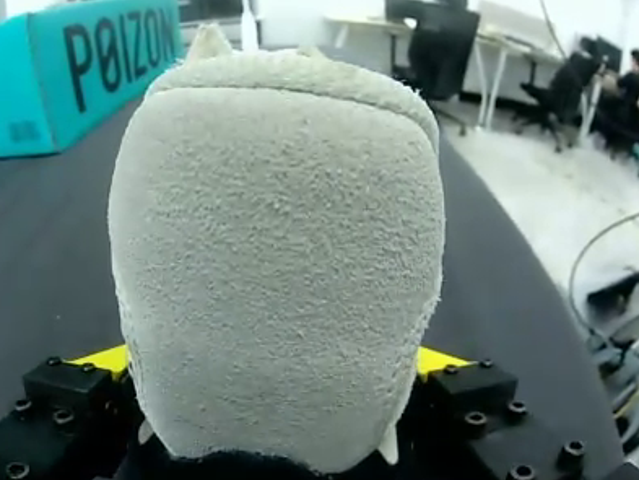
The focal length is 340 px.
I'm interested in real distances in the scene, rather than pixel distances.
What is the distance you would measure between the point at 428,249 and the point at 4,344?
0.19m

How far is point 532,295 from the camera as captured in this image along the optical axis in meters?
0.17

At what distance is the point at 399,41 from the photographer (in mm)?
2371

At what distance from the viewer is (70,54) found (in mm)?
253

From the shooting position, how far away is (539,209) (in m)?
1.67

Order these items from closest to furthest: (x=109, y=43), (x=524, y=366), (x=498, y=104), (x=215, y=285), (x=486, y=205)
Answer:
(x=215, y=285) → (x=524, y=366) → (x=486, y=205) → (x=109, y=43) → (x=498, y=104)

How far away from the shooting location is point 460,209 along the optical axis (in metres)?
0.23

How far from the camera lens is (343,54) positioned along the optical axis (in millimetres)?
699

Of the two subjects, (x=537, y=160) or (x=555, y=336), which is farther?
(x=537, y=160)

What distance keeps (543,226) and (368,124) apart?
1.90 m

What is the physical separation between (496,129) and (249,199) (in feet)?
10.24

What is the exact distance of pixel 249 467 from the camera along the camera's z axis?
0.06 meters

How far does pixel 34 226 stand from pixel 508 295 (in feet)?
1.02

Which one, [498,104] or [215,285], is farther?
[498,104]

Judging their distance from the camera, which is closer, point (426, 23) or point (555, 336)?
point (555, 336)

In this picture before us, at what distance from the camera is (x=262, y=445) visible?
0.06 m

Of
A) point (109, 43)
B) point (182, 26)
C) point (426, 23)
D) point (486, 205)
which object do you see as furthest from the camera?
point (182, 26)

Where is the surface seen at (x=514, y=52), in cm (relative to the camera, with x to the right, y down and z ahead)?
(170.9, -150.4, 224.2)

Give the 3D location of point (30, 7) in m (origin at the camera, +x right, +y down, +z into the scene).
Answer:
(-2.684, -2.204, 1.794)

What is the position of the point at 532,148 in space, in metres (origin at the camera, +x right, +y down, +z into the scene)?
(1.774, -0.695, 2.361)

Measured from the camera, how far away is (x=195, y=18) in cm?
215.1

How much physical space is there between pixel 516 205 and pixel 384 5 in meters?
1.93

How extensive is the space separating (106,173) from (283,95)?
10.27 inches
